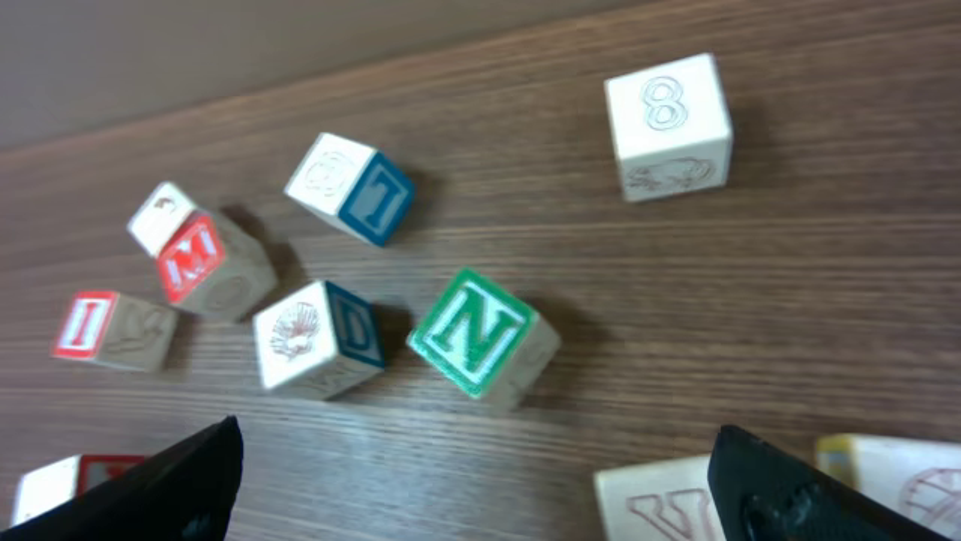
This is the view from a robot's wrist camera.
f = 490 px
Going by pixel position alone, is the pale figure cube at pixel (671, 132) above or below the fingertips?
In the camera image, the pale figure cube at pixel (671, 132) is above the fingertips.
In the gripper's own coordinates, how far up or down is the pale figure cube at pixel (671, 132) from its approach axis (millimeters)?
Go 49 mm up.
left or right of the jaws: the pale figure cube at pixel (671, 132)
Right, I think.
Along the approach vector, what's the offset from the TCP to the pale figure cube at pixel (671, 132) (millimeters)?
69 mm forward.
